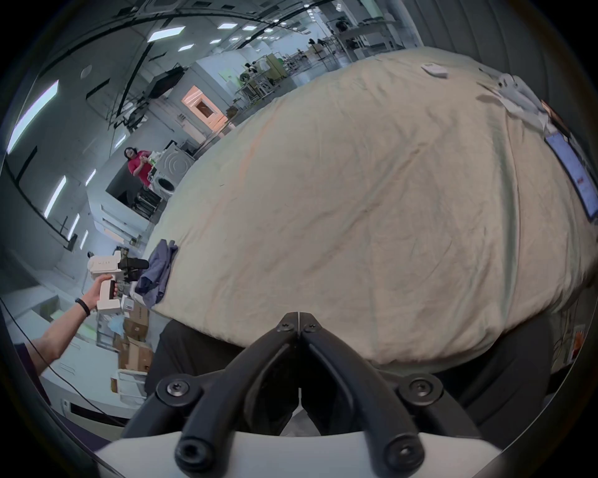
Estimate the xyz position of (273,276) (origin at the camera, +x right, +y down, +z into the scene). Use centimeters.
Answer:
(-3.3, 4.7, 21.9)

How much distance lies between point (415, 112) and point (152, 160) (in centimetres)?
319.6

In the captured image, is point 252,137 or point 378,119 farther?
point 252,137

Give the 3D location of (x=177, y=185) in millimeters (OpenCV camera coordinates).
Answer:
(-1938, -862, 2301)

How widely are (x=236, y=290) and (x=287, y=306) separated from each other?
3.78 inches

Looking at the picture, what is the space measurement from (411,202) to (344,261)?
0.318 ft

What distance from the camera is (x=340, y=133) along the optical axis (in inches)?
11.30

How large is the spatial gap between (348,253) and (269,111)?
787 mm

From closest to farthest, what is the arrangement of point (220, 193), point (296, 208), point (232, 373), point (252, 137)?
point (232, 373) < point (296, 208) < point (220, 193) < point (252, 137)

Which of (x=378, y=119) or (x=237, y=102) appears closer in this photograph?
(x=378, y=119)

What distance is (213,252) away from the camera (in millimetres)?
322

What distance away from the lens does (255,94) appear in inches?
175.96

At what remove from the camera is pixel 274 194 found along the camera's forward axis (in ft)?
0.974

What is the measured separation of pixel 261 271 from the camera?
0.765ft

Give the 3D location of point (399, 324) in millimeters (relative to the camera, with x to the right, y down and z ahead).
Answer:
(84, 71, 122)

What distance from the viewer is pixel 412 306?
122 millimetres

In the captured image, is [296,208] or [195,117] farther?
[195,117]

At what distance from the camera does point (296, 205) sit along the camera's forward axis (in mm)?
255

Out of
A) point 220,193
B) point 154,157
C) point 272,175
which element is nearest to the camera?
point 272,175

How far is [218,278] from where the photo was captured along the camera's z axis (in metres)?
0.278

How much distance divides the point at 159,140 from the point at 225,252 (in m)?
8.344

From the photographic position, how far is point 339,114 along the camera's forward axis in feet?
1.059

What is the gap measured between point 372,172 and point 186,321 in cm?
41.2
